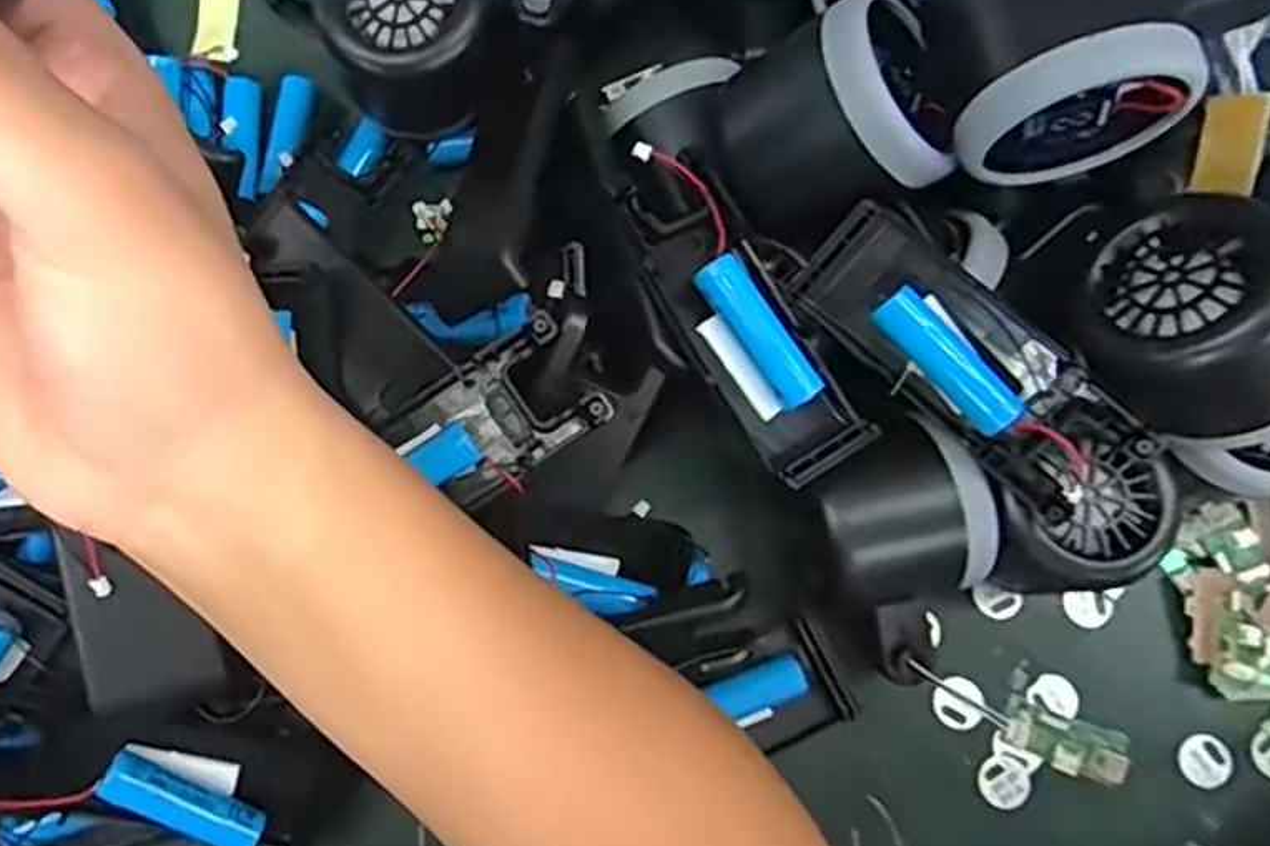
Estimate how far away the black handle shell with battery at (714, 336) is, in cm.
29.0
